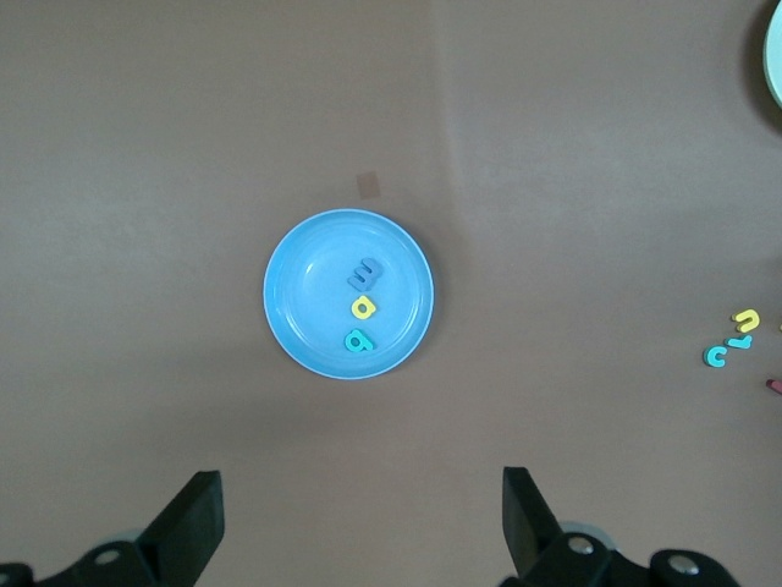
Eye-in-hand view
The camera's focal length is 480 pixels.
The along-axis distance from the fingertips to the blue plate at (343, 256) works out to 410 mm.
The off-center distance of the blue plate at (343, 256) from the gripper centerline is 51 mm to the left.
On the wrist cam picture, the blue plate at (343, 256) is away from where the fingers aim, vertically, by 77 mm up.
